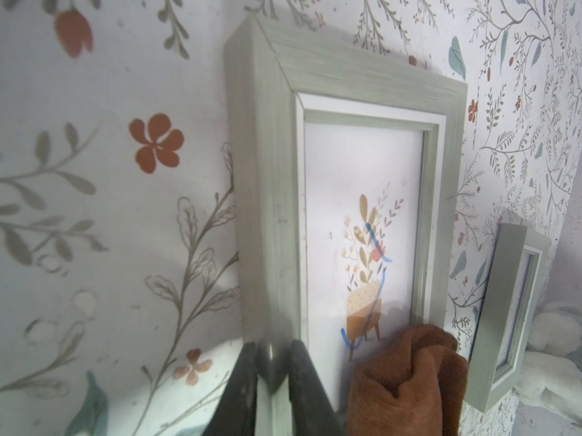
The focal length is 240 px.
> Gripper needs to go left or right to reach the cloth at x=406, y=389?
Right.
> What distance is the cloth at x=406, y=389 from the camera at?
12.7 centimeters.
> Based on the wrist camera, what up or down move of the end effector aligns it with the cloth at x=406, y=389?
4.5 centimeters down.
